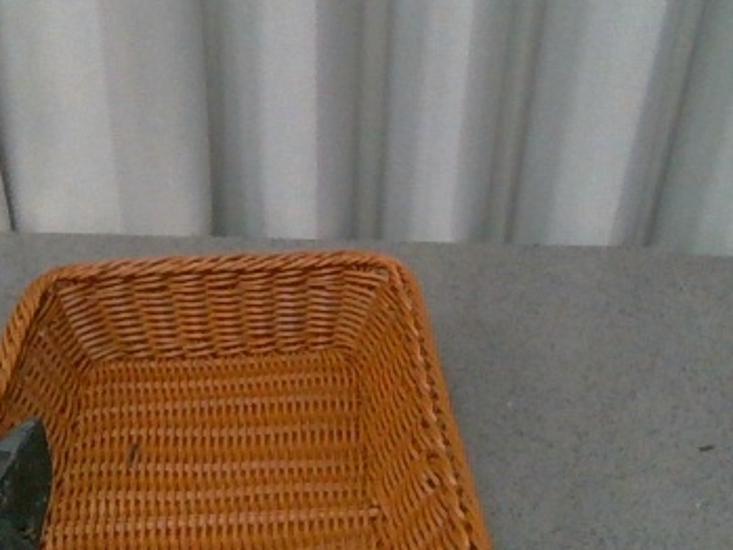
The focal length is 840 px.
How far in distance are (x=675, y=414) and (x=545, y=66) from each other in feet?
0.953

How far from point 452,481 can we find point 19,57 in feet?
1.585

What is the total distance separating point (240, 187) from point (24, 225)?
0.651 ft

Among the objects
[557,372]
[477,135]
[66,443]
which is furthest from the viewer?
[477,135]

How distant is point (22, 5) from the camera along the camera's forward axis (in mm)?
614

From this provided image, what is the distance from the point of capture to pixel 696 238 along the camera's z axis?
0.742 m

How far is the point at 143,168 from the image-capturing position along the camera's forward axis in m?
0.678

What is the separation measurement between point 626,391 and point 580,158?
21.7cm

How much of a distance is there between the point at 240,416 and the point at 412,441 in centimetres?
11.8

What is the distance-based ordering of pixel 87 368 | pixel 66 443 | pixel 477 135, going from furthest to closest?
pixel 477 135, pixel 87 368, pixel 66 443

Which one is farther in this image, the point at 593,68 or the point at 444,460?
the point at 593,68

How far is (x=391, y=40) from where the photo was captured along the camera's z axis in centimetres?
65.4

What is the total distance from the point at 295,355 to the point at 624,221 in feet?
1.074

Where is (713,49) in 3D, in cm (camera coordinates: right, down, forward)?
(27.0, -17.7, 66.6)

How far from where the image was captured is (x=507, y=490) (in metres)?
0.478

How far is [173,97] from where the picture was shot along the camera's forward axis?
0.650 metres

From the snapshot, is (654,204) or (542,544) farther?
(654,204)

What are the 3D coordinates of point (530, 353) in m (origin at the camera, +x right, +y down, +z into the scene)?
(0.113, 0.054, 0.591)

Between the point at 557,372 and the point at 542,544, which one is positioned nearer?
the point at 542,544

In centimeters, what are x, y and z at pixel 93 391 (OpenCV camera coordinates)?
(-17.1, 7.3, 51.6)

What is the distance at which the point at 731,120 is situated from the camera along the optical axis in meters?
0.679

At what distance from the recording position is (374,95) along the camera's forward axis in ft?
2.226

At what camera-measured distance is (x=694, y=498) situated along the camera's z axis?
1.579 ft
